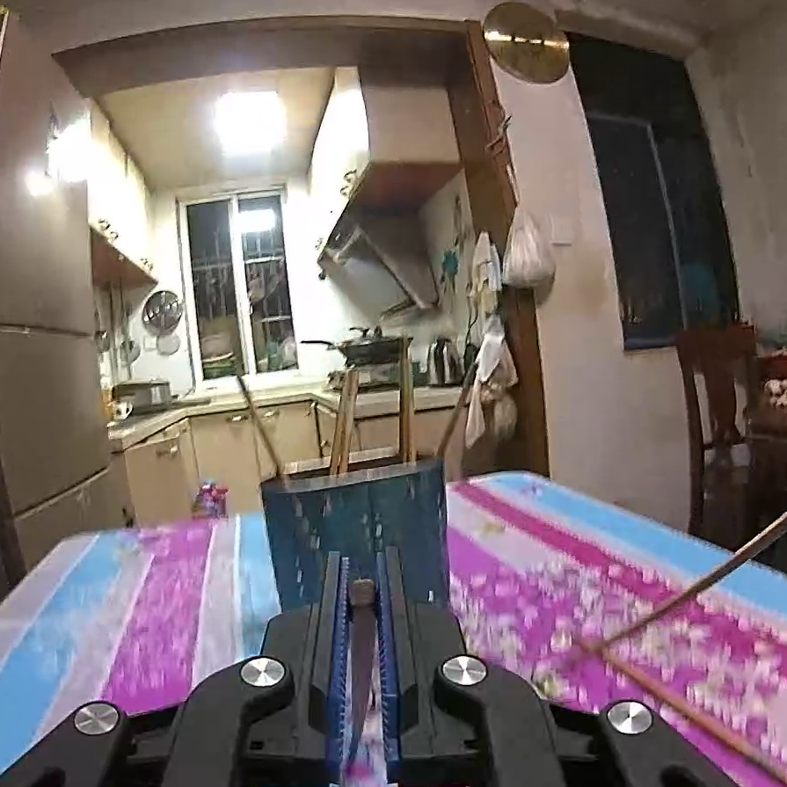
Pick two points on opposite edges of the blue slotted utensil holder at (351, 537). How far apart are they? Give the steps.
Physical size ≈ 14.0 cm
Edges: (268, 538), (445, 532)
Size in the image = √((445 − 268)² + (538 − 532)²) = 177 px
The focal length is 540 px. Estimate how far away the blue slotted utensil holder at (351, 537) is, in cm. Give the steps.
Distance = focal length × physical size / size in the image = 540 × 14.0 / 177 = 42.7 cm
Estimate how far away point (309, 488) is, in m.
0.39
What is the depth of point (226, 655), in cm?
40.8
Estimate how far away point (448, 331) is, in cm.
238.8
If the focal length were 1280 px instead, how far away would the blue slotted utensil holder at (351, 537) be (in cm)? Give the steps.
Distance = focal length × physical size / size in the image = 1280 × 14.0 / 177 = 101.2 cm
